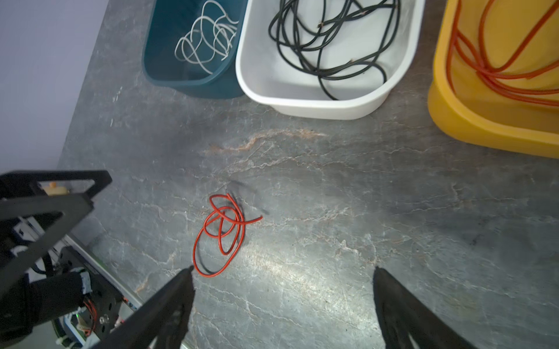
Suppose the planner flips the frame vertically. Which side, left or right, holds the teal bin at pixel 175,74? left
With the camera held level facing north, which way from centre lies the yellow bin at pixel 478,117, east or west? east
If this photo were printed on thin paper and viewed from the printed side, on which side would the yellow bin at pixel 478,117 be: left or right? right
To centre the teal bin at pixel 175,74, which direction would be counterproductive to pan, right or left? right
